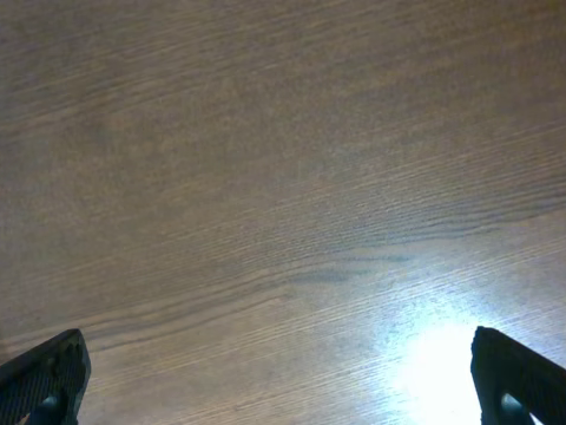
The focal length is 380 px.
Operator: From this vantage point, how far off is the surface at column 565, row 315? Measure in inches. Format: JSON
Robot: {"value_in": 12.4}
Operator: is the camera less than 20 inches away from the surface at column 215, row 105
Format: JSON
Robot: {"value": true}
Operator: Estimate the true distance between the surface at column 307, row 240 and the surface at column 239, row 386. Measure in inches. Format: JSON
Robot: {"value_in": 4.9}
